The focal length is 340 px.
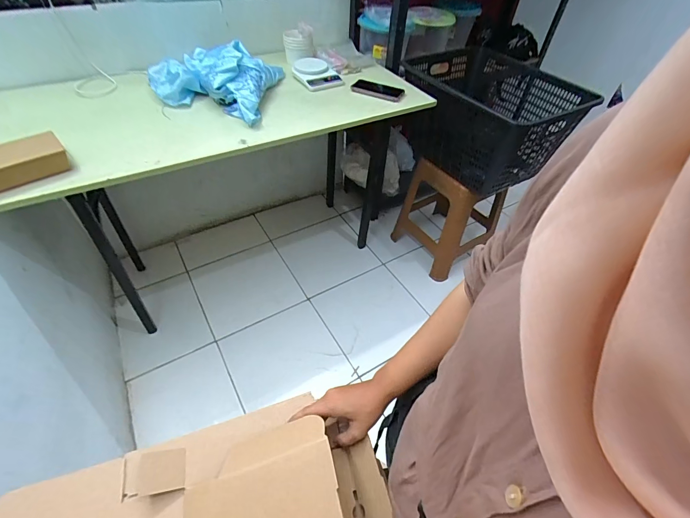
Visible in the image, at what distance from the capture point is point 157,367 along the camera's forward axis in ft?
4.282

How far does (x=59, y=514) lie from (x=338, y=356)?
983 mm

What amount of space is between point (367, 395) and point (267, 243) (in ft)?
4.605

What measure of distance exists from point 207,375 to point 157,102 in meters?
0.936

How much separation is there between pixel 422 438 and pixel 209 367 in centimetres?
118.0

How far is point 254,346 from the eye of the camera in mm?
1373

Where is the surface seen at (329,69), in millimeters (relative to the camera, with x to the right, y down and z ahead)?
(-53, -670, 1218)

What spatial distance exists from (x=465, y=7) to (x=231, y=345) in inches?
71.24

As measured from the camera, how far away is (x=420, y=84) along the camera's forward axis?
124.2 cm

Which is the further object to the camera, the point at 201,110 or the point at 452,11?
the point at 452,11

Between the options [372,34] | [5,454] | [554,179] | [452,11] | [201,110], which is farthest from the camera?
[452,11]

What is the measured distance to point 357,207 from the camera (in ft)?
6.610

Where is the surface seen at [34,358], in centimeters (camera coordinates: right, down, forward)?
(-66.1, 21.1, 73.4)

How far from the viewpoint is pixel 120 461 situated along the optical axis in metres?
0.455

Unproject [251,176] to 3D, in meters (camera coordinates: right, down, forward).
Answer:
(-0.461, -0.404, 1.695)

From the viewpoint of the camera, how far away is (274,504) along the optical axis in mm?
382

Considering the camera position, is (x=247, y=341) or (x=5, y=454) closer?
(x=5, y=454)

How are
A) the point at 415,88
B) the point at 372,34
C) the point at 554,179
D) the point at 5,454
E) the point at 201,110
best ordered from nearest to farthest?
1. the point at 554,179
2. the point at 5,454
3. the point at 201,110
4. the point at 415,88
5. the point at 372,34

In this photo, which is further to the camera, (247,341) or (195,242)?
(195,242)

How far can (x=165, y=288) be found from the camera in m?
1.539

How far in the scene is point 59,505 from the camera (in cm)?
41.8

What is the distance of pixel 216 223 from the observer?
1796mm

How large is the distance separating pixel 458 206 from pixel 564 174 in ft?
3.802
